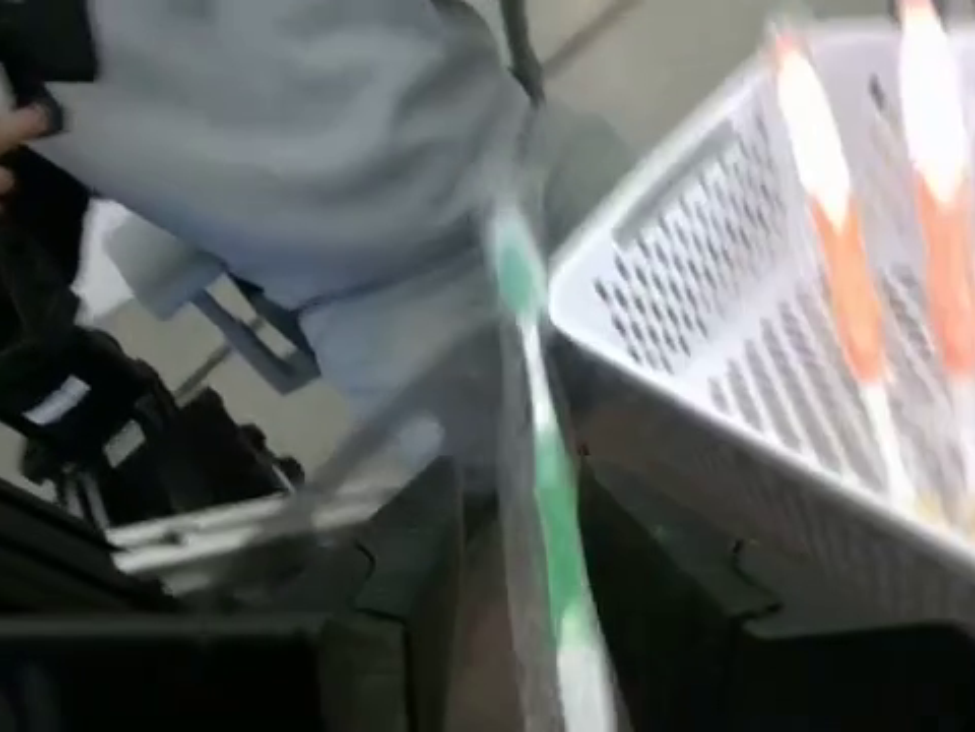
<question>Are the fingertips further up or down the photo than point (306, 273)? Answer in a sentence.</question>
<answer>The fingertips are further down in the photo.</answer>
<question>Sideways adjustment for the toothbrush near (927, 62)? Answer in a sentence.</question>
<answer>The left/right displacement of the toothbrush near (927, 62) relative to the tool tip is 13.8 centimeters to the right.</answer>
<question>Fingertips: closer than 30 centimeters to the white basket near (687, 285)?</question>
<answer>yes</answer>
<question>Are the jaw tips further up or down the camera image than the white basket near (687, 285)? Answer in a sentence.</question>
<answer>The jaw tips are further down in the camera image.</answer>
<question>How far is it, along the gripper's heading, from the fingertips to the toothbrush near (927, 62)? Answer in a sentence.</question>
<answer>Only counting the approach direction, the toothbrush near (927, 62) is forward of the fingertip plane by 13.0 centimeters.</answer>
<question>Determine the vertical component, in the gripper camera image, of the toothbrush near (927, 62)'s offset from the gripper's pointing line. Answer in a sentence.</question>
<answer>In the eye-in-hand camera, the up/down gap between the gripper's aim and the toothbrush near (927, 62) is 7.4 centimeters up.</answer>
